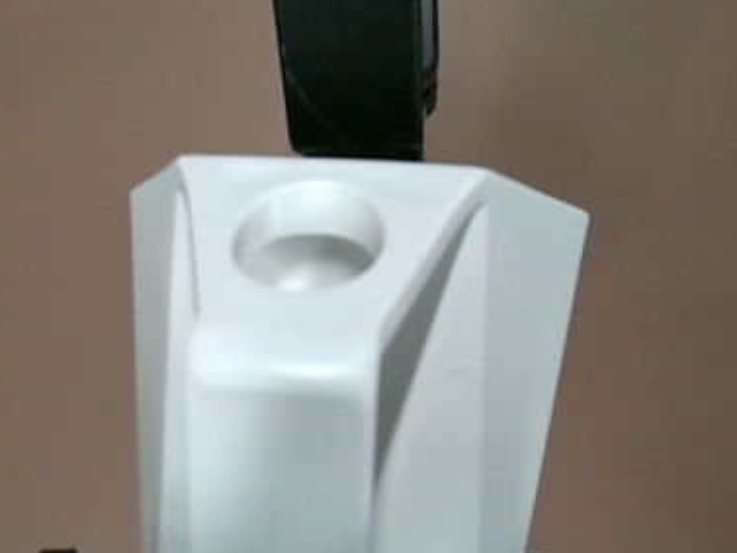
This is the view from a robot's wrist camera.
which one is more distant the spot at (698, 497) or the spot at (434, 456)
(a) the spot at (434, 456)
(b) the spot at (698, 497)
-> b
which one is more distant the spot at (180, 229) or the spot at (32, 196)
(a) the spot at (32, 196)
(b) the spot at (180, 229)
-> a
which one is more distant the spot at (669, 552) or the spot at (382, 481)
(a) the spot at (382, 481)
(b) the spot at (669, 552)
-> b
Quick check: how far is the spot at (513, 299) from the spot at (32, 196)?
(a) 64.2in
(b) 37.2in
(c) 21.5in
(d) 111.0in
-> c
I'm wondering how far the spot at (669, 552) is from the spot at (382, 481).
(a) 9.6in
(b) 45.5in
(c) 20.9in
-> c
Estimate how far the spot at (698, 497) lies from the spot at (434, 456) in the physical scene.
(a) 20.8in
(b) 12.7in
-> a
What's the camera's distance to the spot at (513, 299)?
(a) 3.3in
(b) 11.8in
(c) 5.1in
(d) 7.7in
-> c
